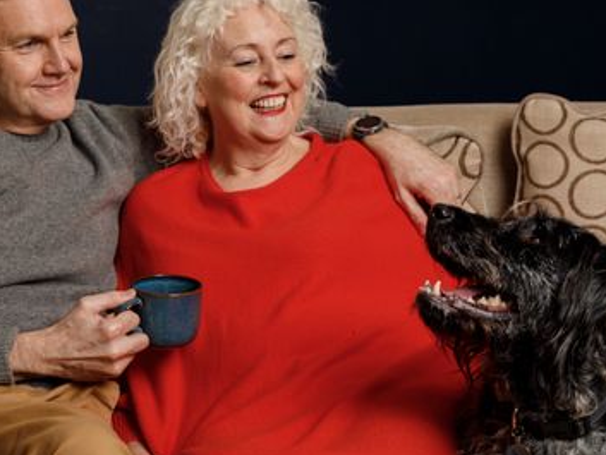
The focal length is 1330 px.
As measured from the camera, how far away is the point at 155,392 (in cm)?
212

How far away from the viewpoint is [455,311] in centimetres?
185

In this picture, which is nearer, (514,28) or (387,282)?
(387,282)

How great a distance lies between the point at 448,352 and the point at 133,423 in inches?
20.5

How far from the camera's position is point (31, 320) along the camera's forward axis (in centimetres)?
211

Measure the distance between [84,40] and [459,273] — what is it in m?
2.36

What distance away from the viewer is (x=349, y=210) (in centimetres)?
219

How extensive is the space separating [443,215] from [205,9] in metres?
0.65

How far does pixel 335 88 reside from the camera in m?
4.12

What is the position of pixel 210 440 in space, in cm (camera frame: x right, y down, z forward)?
(-14, 32, 198)

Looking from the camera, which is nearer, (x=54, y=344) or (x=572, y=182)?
(x=54, y=344)

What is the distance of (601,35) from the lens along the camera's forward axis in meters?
4.02

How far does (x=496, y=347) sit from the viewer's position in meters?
1.90

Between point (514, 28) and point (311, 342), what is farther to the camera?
point (514, 28)

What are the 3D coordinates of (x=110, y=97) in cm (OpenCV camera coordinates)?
(-58, -40, 403)

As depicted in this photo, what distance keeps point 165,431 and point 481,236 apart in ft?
1.94

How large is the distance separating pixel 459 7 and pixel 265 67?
1960 millimetres

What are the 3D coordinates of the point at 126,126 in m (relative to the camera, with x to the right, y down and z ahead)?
(-0.32, -0.18, 2.39)

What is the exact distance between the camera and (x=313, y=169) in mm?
2258

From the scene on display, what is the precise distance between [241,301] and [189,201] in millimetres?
226

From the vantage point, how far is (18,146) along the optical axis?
222 cm

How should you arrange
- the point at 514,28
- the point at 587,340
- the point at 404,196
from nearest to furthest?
1. the point at 587,340
2. the point at 404,196
3. the point at 514,28

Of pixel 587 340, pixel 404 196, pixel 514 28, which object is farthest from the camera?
pixel 514 28
